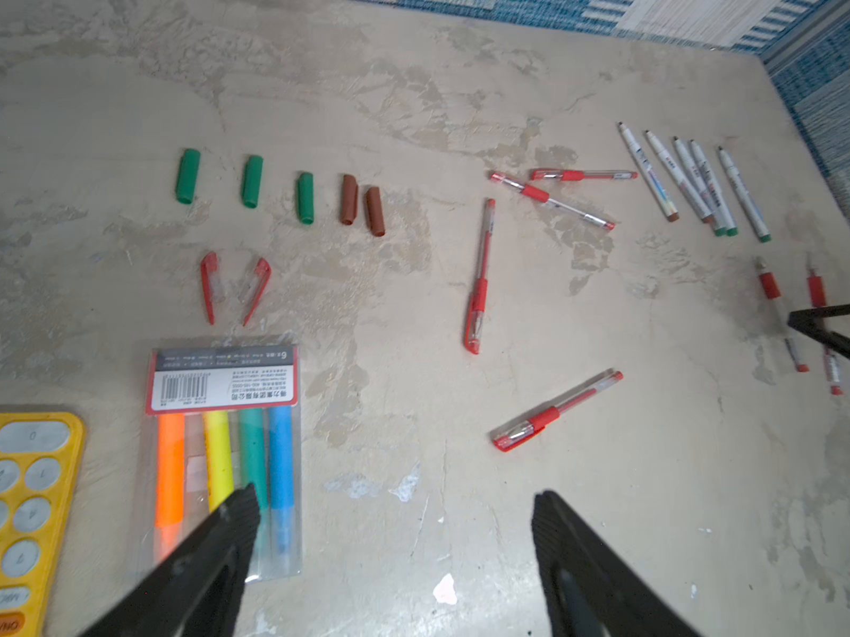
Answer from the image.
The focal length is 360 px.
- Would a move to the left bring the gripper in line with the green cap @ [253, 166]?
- Yes
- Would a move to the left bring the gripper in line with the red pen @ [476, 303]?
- No
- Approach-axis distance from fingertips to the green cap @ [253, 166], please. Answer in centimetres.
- 25.0 cm from the fingertips.
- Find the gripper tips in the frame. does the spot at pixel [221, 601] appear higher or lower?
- The spot at pixel [221, 601] is lower in the frame.
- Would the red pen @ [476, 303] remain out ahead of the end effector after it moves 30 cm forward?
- No
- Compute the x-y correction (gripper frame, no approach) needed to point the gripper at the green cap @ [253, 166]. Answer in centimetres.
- It's 11.9 cm left and 5.3 cm up in the gripper's frame.
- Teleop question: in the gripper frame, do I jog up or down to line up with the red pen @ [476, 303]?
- In the gripper's frame, pointing straight at the red pen @ [476, 303] requires the gripper to move down.
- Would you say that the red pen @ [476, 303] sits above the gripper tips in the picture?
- Yes.
